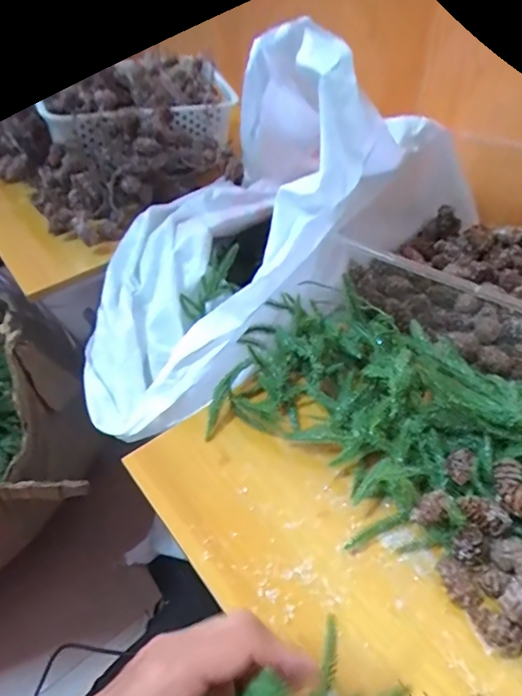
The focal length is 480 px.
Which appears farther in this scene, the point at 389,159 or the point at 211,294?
the point at 211,294

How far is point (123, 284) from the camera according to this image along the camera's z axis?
0.637m

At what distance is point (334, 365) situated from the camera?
1.610ft

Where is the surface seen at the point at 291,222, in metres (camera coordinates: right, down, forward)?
(0.032, -0.133, 0.511)

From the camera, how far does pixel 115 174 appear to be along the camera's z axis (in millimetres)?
674

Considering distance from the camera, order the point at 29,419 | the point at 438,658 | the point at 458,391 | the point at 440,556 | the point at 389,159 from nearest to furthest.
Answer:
the point at 438,658 → the point at 440,556 → the point at 458,391 → the point at 389,159 → the point at 29,419

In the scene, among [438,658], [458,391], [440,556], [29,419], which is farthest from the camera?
[29,419]

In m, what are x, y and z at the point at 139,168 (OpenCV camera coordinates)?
(-0.170, -0.252, 0.677)

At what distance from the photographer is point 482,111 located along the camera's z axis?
1.078 m

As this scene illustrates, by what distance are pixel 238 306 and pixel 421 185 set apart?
1.077ft

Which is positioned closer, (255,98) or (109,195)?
(255,98)

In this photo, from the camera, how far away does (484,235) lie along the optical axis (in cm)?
62.2

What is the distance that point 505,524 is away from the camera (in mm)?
357

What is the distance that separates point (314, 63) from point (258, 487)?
0.379 m

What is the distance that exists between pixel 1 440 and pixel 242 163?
2.441ft

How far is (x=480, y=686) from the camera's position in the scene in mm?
336

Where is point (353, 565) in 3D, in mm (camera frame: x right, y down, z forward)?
(76, 177, 393)

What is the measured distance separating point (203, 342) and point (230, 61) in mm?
624

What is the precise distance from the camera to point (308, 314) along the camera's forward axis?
1.622 feet

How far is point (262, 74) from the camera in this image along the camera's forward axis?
57.5 cm

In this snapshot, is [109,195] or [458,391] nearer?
[458,391]

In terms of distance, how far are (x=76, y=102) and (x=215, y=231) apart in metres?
0.269

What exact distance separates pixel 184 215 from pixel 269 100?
185mm
